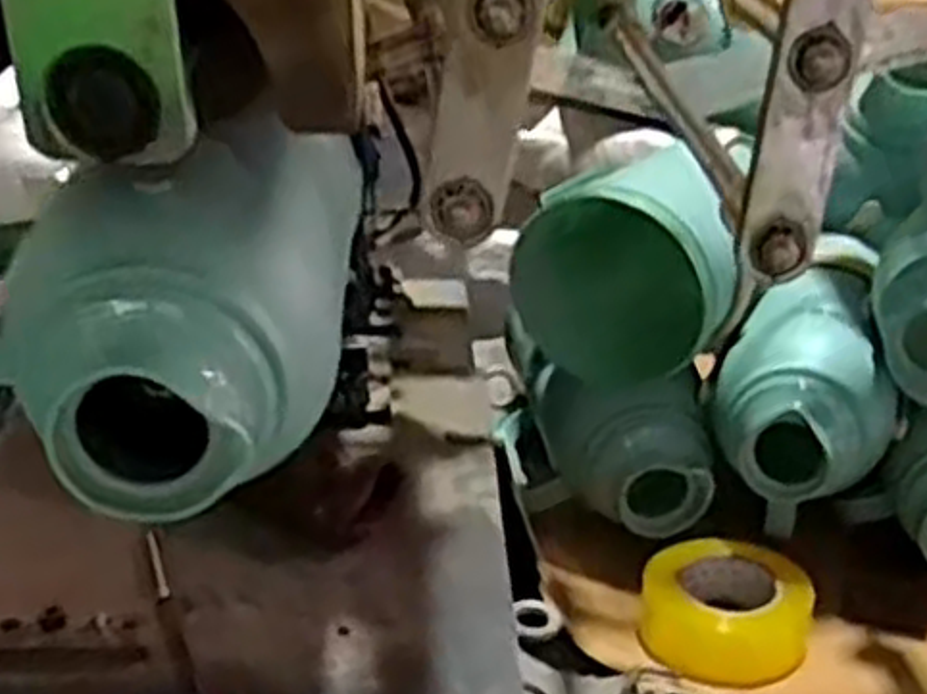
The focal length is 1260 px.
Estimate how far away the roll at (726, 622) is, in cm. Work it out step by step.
Endpoints: (639, 613), (814, 613)
Actual span ≈ 13.4 cm
Span in the image = 814 - 639 = 175 px
Depth = focal length × actual span / span in the image = 1260 × 13.4 / 175 = 96.5 cm
